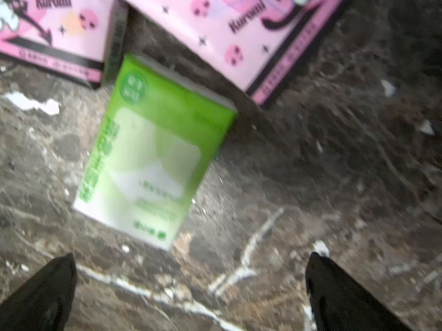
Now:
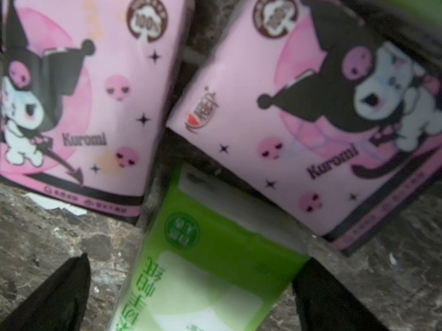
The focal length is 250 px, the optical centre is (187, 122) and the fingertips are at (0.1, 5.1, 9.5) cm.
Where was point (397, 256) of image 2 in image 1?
[323, 144]
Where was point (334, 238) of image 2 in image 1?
[255, 90]
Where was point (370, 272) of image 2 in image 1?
[302, 161]
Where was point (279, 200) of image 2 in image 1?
[210, 56]
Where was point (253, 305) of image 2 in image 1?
[193, 156]
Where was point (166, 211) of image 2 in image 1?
[121, 74]
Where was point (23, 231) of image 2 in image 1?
[1, 133]
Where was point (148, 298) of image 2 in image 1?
[107, 158]
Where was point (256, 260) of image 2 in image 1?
[193, 109]
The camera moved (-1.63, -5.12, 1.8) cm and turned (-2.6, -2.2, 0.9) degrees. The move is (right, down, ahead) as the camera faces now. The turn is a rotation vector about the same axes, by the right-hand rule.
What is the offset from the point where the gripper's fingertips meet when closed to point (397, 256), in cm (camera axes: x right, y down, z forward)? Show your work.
In image 1: (323, 144)
Lens distortion: small
Without the rotation = (323, 144) rotated by (2.6, 2.2, -0.9) degrees = (336, 131)
Shift in y = 131 - 256 = -125 px
Pixels from centre = 131 - 122 = 9 px
Depth = (focal length * move down - pixels from centre * move ahead) / shift = (250 * (-5.12) - 9 * 1.8) / (-125) = (-1280 - 16.2) / (-125) = -1296.2 / (-125) = 10.4 cm
Right of the camera: about 8.8 cm
Down from the camera: about 5.2 cm
From the fingertips = (right, down, depth) - fingertips = (8.8, 5.2, 10.4) - (0.1, 5.1, 9.5) = (8.7, 0.1, 0.9) cm
Would the fingertips close on that exact spot? no
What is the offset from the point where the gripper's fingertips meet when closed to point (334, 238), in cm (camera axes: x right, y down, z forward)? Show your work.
In image 1: (255, 90)
Lens distortion: small
Without the rotation = (255, 90) rotated by (2.6, 2.2, -0.9) degrees = (265, 77)
Shift in y = 77 - 238 = -161 px
Pixels from centre = 77 - 122 = -45 px
Depth = (focal length * move down - pixels from centre * move ahead) / shift = (250 * (-5.12) - (-45) * 1.8) / (-161) = (-1280 - (-81)) / (-161) = -1199 / (-161) = 7.4 cm
Right of the camera: about 4.4 cm
Down from the camera: about 3.2 cm
From the fingertips = (right, down, depth) - fingertips = (4.4, 3.2, 7.4) - (0.1, 5.1, 9.5) = (4.3, -1.9, -2.1) cm
Would the fingertips close on that exact spot? no
